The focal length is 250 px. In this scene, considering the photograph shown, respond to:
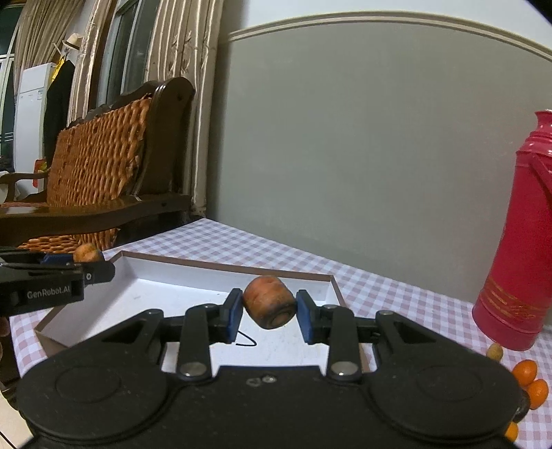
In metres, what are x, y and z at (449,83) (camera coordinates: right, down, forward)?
(0.339, -0.284, 0.333)

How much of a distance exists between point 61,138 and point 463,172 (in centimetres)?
205.7

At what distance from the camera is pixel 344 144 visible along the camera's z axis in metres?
0.493

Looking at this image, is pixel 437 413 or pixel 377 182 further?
pixel 377 182

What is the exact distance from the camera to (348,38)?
0.419m

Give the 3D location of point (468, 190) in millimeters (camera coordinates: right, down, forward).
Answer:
(366, -81, 364)

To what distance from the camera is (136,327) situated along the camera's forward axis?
7.7 cm

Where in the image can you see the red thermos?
(518,241)

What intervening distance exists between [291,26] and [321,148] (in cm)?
33.4

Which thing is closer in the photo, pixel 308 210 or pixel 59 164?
pixel 308 210

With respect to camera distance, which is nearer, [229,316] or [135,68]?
[229,316]

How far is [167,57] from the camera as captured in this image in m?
0.624

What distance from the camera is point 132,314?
28.8cm

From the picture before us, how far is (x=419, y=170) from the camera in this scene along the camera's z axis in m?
0.416

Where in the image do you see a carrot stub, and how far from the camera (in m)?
(270, 301), 0.130 m

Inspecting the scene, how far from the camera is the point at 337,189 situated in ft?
1.716

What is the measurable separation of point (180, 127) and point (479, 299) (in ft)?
2.616

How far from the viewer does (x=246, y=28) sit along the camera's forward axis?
0.546m

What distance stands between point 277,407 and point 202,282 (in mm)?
335
